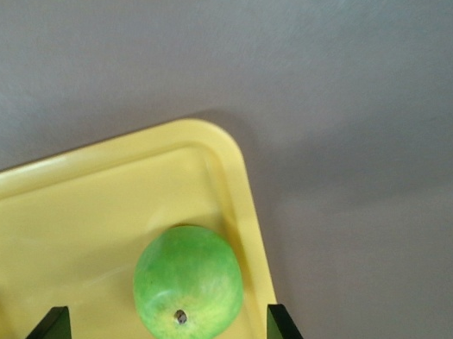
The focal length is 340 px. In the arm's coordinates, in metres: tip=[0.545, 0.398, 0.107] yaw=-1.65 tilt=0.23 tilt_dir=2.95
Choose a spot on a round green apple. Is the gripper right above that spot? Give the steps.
Round green apple: at (187, 285)
Where the gripper would land: (176, 243)
Error right in the picture ≈ 0.008 m
Error up in the picture ≈ -0.016 m
Picture right, in the arm's axes = (cos(yaw), sin(yaw)) = (cos(-1.65), sin(-1.65)) = (-0.079, -0.997)
Picture up, in the arm's axes = (-sin(yaw), cos(yaw)) = (0.997, -0.079)
Move = error right × picture right + error up × picture up = 0.008 × (-0.079, -0.997) + (-0.016) × (0.997, -0.079) = (-0.017, -0.007) m
Goal = tip + move = (0.545, 0.398) + (-0.017, -0.007) = (0.528, 0.391) m
Length of the move = √((-0.017)² + (-0.007)²) = 0.018 m
Lined up (within 0.02 m)? 0.018 < 0.02, so yes
